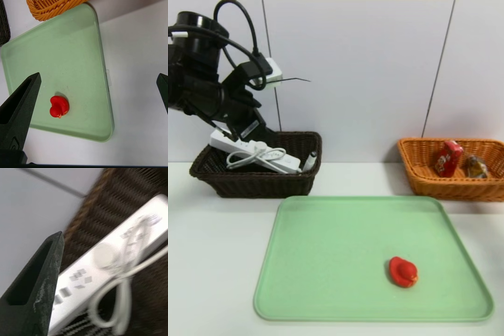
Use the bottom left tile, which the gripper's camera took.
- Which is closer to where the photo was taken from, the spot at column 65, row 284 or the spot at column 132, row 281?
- The spot at column 65, row 284
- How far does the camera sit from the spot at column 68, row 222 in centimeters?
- 29.4 cm
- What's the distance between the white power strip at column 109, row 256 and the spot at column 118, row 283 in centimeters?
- 3.5 cm
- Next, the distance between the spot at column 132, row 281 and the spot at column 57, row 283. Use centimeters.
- 12.0 cm
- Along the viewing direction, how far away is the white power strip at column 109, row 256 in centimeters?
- 25.8 cm
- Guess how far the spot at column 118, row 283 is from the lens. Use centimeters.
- 25.3 cm
